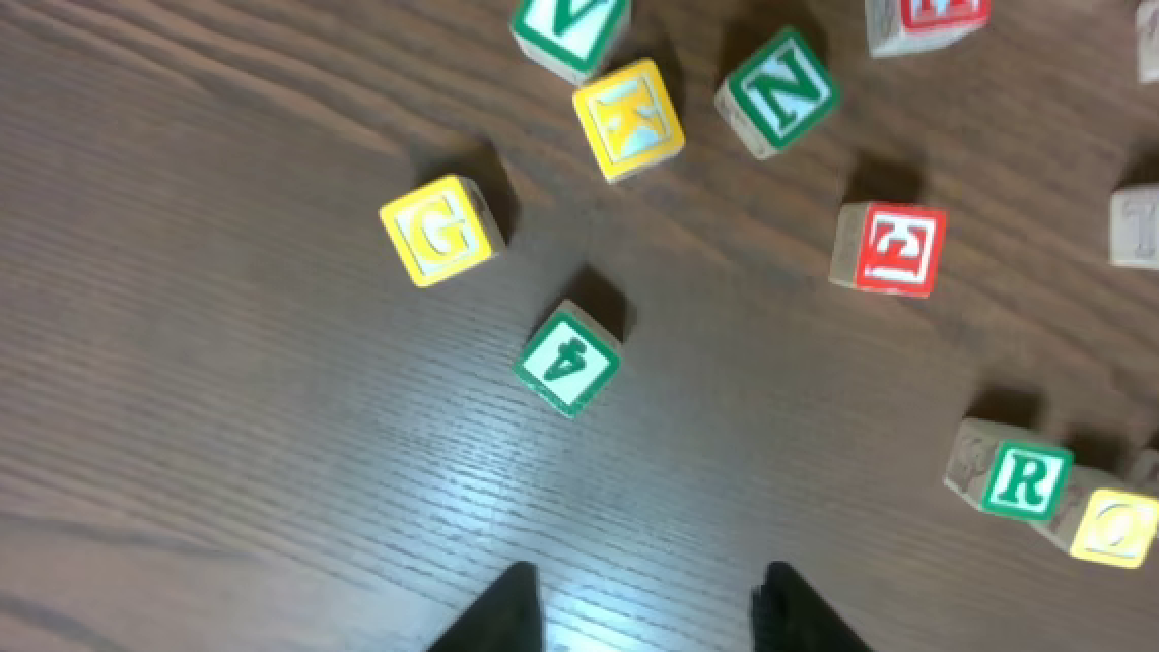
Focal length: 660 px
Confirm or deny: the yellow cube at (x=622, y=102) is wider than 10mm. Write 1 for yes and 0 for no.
1

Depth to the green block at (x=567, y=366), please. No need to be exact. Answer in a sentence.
From the lens, the green block at (x=567, y=366) is about 237mm away.

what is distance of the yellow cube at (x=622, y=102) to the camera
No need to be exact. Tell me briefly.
The depth of the yellow cube at (x=622, y=102) is 219mm.

